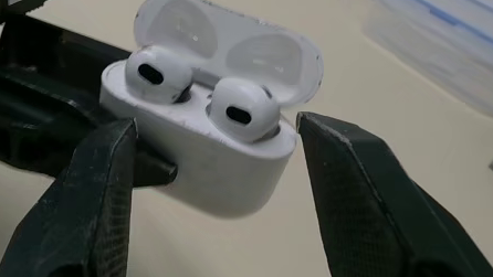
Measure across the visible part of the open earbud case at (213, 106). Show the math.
Real size ≈ 5.3 cm
Opposite edges: (115, 63), (297, 143)
Apparent size = √((297 − 115)² + (143 − 63)²) = 199 px
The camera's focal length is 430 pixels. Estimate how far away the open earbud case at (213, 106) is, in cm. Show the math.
Distance from the camera = focal length × real size / apparent size = 430 × 5.3 / 199 = 11.5 cm
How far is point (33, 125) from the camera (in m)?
0.110
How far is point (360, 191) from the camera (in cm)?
6.9
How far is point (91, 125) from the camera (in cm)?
11.0
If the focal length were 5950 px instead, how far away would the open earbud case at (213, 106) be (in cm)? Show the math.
Distance from the camera = focal length × real size / apparent size = 5950 × 5.3 / 199 = 158.5 cm
